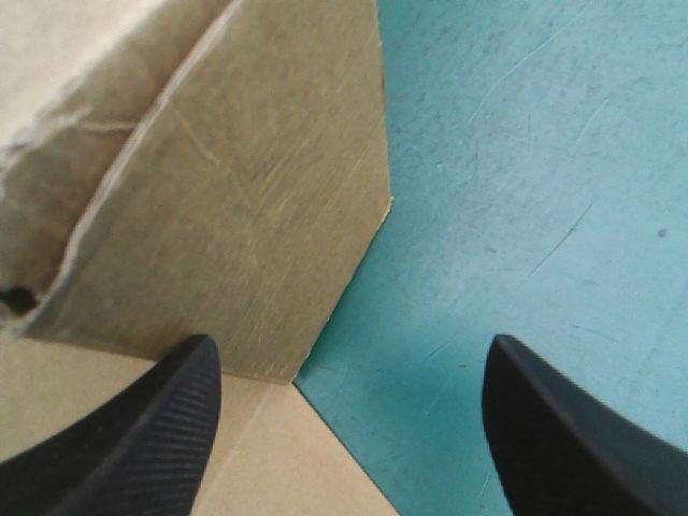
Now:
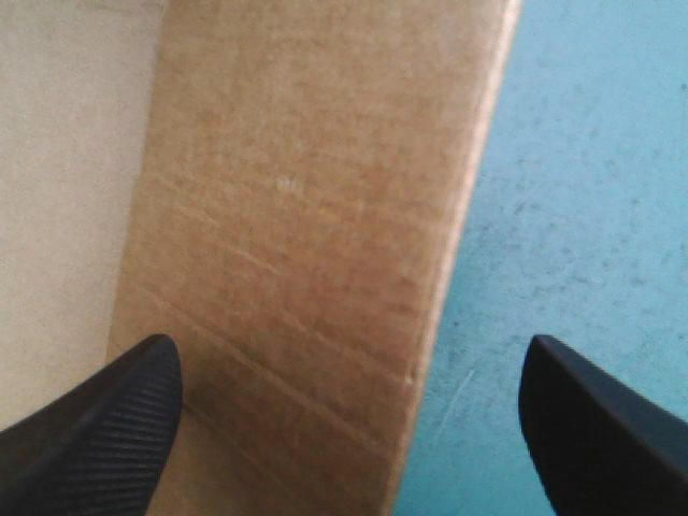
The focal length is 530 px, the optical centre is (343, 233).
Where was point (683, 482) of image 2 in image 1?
on the gripper
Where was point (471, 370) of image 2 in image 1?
[609, 96]
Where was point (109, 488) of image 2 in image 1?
on the gripper
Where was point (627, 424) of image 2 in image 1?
on the gripper
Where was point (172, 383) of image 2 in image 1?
on the gripper
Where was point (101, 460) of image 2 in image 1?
on the gripper
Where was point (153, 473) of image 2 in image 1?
on the gripper
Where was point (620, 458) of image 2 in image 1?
on the gripper
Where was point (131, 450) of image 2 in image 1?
on the gripper
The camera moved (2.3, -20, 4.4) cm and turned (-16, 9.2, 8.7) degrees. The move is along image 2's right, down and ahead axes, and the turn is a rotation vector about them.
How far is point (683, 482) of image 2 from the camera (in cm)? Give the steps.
Match in image 1: it moves with the camera, so can't triangulate
Depth by eye: about 6.7 cm
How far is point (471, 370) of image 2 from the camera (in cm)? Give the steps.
Match in image 1: (609, 96)
Lens distortion: small
Without the rotation = (609, 96) rotated by (16, -9.2, -8.7) degrees = (500, -100)
Disparity in y = -100 - 370 = -470 px
Pixels from centre = -100 - 233 = -333 px
Depth = (focal length * move down - pixels from centre * move ahead) / disparity = (530 * (-20) - (-333) * 4.4) / (-470) = (-10600 - (-1465.2)) / (-470) = -9134.8 / (-470) = 19.4 cm
